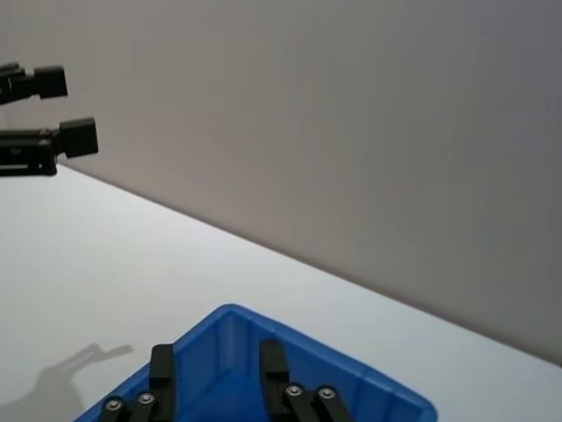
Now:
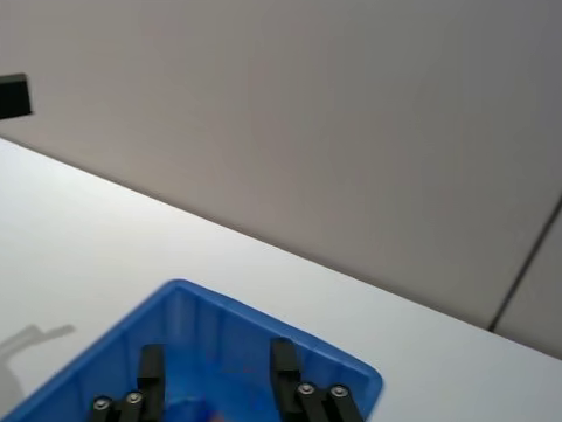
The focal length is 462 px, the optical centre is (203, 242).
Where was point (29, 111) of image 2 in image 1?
[96, 150]
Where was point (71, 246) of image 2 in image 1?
[134, 270]
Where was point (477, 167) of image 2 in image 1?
[543, 194]
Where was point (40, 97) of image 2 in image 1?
[109, 132]
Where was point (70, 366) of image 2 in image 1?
[127, 383]
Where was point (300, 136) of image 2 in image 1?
[355, 165]
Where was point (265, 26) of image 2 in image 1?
[319, 60]
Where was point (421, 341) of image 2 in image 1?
[485, 376]
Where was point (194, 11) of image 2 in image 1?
[251, 49]
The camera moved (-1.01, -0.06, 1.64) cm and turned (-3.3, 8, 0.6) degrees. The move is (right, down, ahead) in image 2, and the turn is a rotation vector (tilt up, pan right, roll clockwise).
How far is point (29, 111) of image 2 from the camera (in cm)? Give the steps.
In image 1: (96, 150)
Lens distortion: small
With the camera's turn undone = (96, 150) rotated by (3.3, -8, -0.6) degrees = (22, 119)
Parallax in y = 119 - 111 = 8 px, too small to triangulate
Estimated depth ≈ 22.3 cm
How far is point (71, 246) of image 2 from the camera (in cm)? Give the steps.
In image 1: (134, 270)
Lens distortion: small
With the camera's turn undone = (134, 270) rotated by (3.3, -8, -0.6) degrees = (67, 245)
Parallax in x = 67 - 71 = -4 px, too small to triangulate
Estimated depth ≈ 52.2 cm
